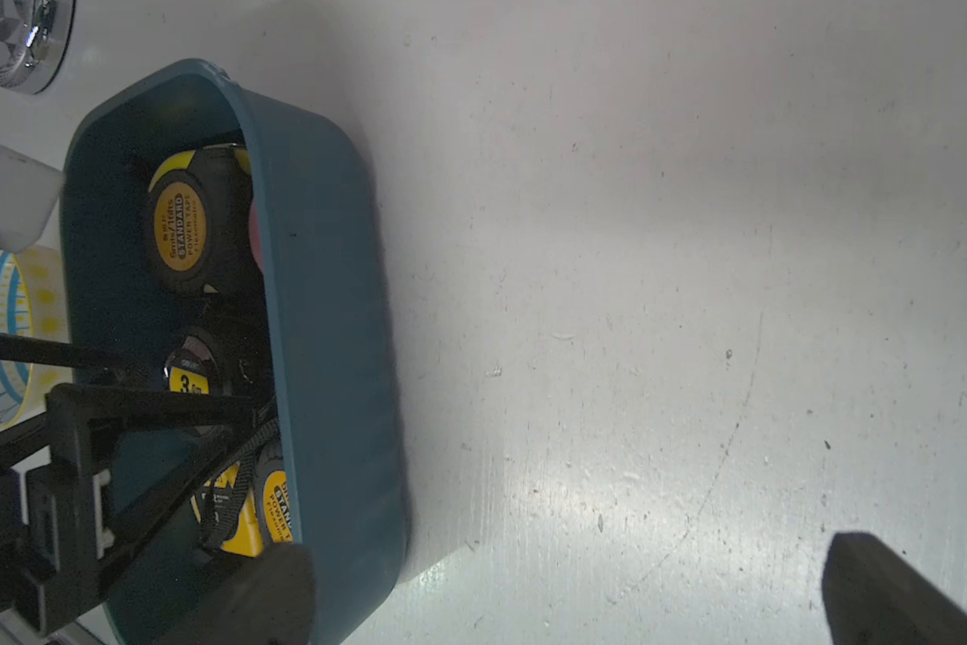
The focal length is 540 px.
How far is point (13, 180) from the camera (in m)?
0.197
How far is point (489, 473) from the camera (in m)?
0.227
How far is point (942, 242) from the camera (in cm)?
15.0
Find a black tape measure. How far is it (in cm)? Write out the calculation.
Position in the image: (198, 190)
Opposite edges: (192, 151), (207, 292)
Span in the image = √((207 − 192)² + (292 − 151)²) = 142 px
Real span ≈ 6.7 cm
Distance = focal length × real span / span in the image = 540 × 6.7 / 142 = 25.5 cm
